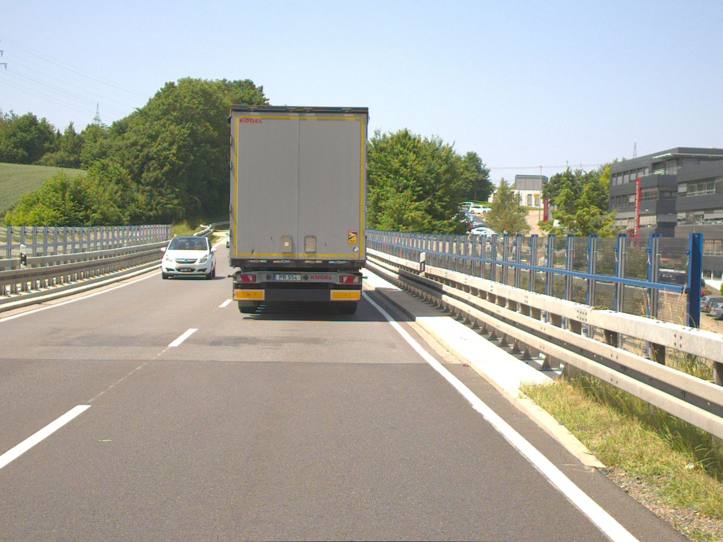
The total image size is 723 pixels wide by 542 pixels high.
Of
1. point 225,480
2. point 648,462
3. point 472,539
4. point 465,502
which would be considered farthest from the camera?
point 648,462

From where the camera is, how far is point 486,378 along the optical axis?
17.8 metres

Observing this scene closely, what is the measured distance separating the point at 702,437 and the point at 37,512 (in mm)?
4547

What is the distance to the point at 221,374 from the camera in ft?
57.8

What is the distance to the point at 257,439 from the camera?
1199 centimetres

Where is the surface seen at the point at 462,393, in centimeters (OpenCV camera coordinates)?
(104, 126, 1605)

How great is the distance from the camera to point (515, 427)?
13.0 m

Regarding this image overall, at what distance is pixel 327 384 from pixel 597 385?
3.40m

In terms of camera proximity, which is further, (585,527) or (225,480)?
(225,480)

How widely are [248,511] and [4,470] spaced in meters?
2.28

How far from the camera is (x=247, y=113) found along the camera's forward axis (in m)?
28.2

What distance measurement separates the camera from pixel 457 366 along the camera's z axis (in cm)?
1924

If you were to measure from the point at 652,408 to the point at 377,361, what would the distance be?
7.73 meters

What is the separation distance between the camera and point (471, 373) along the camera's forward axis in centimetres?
1820

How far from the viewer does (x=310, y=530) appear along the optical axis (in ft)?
27.3

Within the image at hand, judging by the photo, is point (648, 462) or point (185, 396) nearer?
point (648, 462)

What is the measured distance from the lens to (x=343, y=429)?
12860mm

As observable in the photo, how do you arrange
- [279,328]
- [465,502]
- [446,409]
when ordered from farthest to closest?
[279,328] → [446,409] → [465,502]

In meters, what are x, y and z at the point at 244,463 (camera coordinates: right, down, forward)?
(-0.82, 1.34, 10.81)

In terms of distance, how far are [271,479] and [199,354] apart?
1083 centimetres

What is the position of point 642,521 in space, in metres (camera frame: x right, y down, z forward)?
(1.56, 1.39, 8.62)

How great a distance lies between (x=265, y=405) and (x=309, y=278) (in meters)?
13.9

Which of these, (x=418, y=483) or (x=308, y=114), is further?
(x=308, y=114)
